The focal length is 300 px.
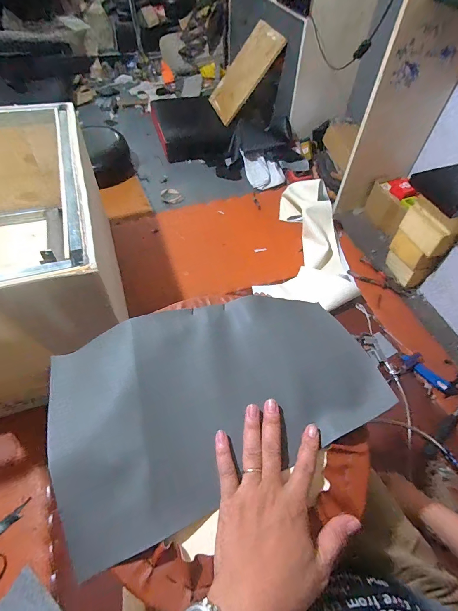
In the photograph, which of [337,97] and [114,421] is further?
[337,97]

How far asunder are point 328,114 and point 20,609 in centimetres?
177.8

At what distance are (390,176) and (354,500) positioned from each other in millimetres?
1105

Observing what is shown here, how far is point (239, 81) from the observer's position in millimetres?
1346

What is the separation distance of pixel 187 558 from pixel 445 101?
4.245 ft

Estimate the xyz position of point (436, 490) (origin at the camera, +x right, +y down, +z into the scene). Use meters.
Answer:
(0.446, 0.397, 0.649)

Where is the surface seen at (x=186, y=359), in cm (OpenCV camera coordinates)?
(-5.3, 6.6, 37.2)

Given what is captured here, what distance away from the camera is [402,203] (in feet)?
3.35

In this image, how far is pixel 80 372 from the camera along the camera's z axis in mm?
362

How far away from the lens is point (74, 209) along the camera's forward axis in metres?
0.58

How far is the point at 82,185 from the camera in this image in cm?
62.3

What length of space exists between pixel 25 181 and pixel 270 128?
99.3 centimetres

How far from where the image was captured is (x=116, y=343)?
0.38 metres

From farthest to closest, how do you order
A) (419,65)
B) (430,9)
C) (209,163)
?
(209,163), (419,65), (430,9)

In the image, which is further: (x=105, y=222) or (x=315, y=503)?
(x=105, y=222)

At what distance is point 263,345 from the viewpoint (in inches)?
15.64

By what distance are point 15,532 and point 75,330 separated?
450 millimetres

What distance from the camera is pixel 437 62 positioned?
826 millimetres

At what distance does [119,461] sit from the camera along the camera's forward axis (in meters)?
0.31

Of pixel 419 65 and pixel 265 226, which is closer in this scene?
pixel 419 65

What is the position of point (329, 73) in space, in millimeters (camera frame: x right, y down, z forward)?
(392, -909, 1183)

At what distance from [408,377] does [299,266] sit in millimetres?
478

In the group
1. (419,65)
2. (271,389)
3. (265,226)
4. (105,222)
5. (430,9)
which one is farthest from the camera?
(265,226)
